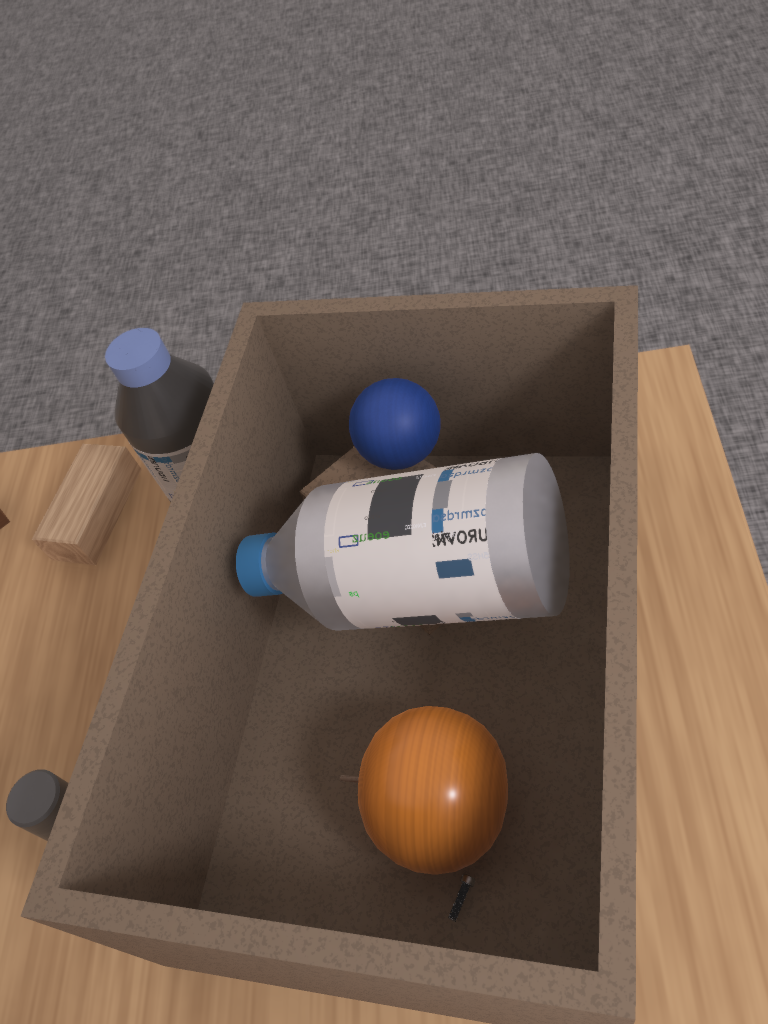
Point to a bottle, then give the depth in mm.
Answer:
[421, 548], 343 mm

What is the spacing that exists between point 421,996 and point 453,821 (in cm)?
6.4

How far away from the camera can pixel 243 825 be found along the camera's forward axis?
0.412m

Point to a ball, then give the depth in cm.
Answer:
(394, 423), 41.9 cm

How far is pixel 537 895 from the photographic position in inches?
14.52

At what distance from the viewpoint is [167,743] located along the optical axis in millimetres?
364

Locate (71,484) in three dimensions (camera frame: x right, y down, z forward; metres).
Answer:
(-0.195, -0.017, 0.533)

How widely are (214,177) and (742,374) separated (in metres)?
1.341

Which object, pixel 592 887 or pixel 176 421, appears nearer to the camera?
pixel 592 887

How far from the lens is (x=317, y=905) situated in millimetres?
385

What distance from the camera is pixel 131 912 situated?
0.929 ft

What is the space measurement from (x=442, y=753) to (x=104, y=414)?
4.855ft

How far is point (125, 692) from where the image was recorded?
1.088 feet

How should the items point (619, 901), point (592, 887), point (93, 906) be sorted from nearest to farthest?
point (619, 901)
point (93, 906)
point (592, 887)

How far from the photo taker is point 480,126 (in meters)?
1.980

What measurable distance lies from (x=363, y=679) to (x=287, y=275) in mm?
1500

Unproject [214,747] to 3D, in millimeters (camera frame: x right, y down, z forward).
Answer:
(-81, 112, 407)

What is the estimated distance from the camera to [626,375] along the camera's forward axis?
1.218 feet

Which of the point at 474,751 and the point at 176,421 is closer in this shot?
the point at 474,751
